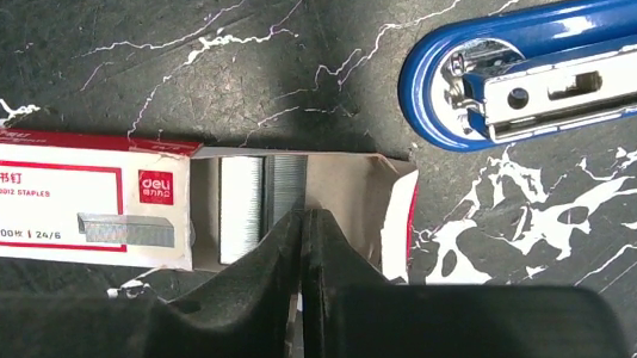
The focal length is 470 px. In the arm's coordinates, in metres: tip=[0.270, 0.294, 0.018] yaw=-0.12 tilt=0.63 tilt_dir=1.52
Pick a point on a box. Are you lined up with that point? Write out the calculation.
Box: pixel (72, 197)
Going straight down, the gripper lands at: (304, 214)
Offset right in the picture: about -0.066 m
Offset up in the picture: about 0.010 m
Picture right, in the arm's axes = (cos(yaw), sin(yaw)) = (cos(-0.12), sin(-0.12)) = (0.993, -0.120)
Picture up, in the arm's axes = (-sin(yaw), cos(yaw)) = (0.120, 0.993)
Move = offset right * picture right + offset up * picture up = -0.066 * (0.993, -0.120) + 0.010 * (0.120, 0.993) = (-0.064, 0.018) m
New position = tip + move = (0.270, 0.294) + (-0.064, 0.018) = (0.206, 0.312) m
Length of the move = sqrt((-0.064)^2 + 0.018^2) = 0.066 m
Lined up (within 0.02 m)? 0.066 >= 0.02, so no
